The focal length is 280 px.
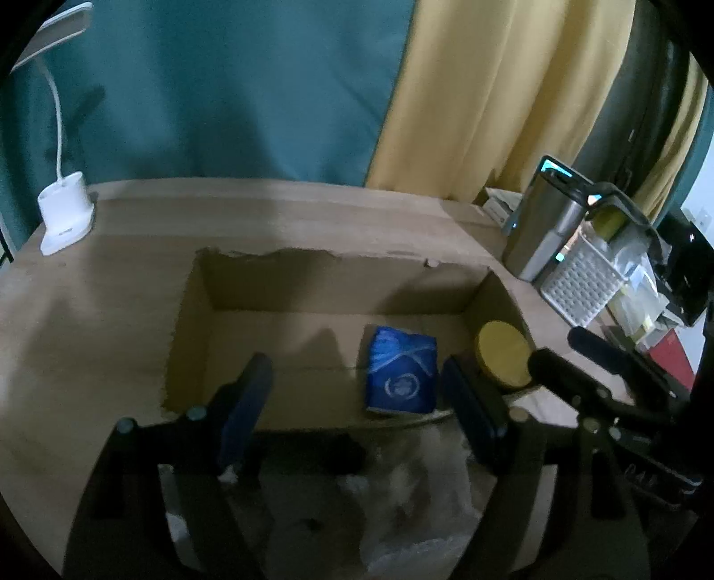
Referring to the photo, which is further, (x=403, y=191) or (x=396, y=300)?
(x=403, y=191)

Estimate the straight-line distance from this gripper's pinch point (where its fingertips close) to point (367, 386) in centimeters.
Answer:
7.4

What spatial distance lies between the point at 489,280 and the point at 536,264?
0.559 feet

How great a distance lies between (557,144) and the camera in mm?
385

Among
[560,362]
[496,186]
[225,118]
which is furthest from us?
[496,186]

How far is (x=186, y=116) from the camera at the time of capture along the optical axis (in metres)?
0.291

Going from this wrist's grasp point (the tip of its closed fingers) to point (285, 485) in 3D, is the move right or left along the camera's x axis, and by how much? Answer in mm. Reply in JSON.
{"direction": "left", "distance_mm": 38}

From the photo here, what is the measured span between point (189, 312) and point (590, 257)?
43.8 cm

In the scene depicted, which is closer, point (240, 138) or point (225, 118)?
point (225, 118)

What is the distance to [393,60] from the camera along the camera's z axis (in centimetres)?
28.2

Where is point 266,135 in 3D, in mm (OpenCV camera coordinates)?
(-136, -233, 354)

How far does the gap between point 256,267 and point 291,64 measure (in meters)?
0.296

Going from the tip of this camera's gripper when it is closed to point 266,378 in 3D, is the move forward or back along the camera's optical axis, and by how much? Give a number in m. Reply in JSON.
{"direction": "back", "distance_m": 0.026}

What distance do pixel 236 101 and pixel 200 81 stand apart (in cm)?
6.8

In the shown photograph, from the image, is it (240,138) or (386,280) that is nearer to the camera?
(386,280)

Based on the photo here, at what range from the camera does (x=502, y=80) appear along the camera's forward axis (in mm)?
298

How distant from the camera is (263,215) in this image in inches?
13.56

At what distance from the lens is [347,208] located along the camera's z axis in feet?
1.301

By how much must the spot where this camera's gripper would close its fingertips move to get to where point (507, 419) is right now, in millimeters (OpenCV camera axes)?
(48, 6, -61)

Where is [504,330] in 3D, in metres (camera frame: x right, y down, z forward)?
(0.115, 0.032, 0.189)

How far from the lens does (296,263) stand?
19.9cm

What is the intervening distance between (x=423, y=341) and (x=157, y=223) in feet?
1.158

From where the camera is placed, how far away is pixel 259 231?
31.8cm

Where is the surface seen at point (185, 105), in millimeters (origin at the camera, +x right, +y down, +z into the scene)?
(-250, -270, 276)

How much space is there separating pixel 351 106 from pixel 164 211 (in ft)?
1.017

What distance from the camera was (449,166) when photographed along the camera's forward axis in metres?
0.434

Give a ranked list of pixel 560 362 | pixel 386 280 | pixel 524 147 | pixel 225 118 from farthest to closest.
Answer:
pixel 524 147
pixel 225 118
pixel 386 280
pixel 560 362
